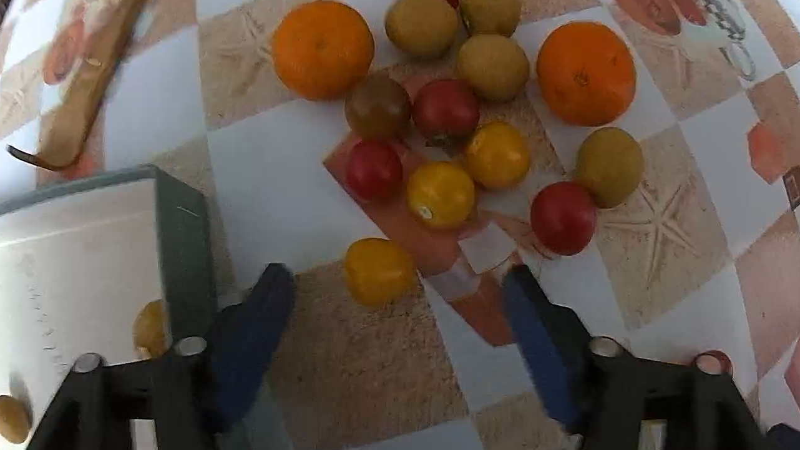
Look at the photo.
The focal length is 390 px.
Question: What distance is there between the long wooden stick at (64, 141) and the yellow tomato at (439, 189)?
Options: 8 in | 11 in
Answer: 8 in

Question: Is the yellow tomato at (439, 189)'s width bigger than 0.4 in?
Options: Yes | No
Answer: Yes

